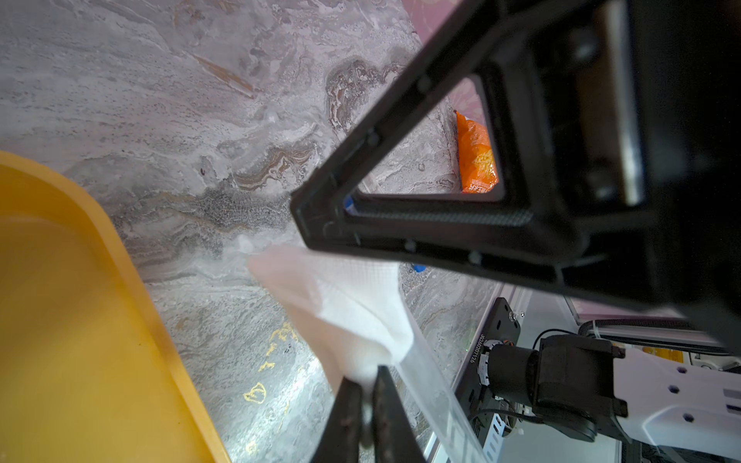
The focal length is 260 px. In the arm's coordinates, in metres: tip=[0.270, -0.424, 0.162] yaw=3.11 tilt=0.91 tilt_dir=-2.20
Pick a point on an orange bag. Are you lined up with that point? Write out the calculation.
Orange bag: at (479, 179)
Spot straight below the gripper: (260, 331)
Error right in the image ≈ 0.275 m
Error up in the image ≈ 0.180 m
Image right, in the arm's axes = (cos(yaw), sin(yaw)) = (cos(3.11), sin(3.11)) = (-1.000, 0.032)
Image up, in the arm's axes = (-sin(yaw), cos(yaw)) = (-0.032, -1.000)
Move = error right · image right + error up · image up = 0.275 · (-1.000, 0.032) + 0.180 · (-0.032, -1.000) = (-0.281, -0.171) m
Target = tip + move = (0.270, -0.424) + (-0.281, -0.171) = (-0.011, -0.595) m
Length of the move = √((-0.281)² + (-0.171)²) = 0.329 m
Lined up (within 0.02 m)? 0.329 ≥ 0.02, so no
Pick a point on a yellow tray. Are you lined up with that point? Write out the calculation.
Yellow tray: at (98, 396)
Spot straight below the gripper: (260, 331)
Error right in the image ≈ -0.088 m
Error up in the image ≈ -0.027 m
Image right, in the arm's axes = (cos(yaw), sin(yaw)) = (cos(3.11), sin(3.11)) = (-1.000, 0.032)
Image up, in the arm's axes = (-sin(yaw), cos(yaw)) = (-0.032, -1.000)
Move = error right · image right + error up · image up = -0.088 · (-1.000, 0.032) + (-0.027) · (-0.032, -1.000) = (0.089, 0.024) m
Target = tip + move = (0.270, -0.424) + (0.089, 0.024) = (0.359, -0.400) m
Length of the move = √(0.089² + 0.024²) = 0.092 m
Lined up (within 0.02 m)? 0.092 ≥ 0.02, so no
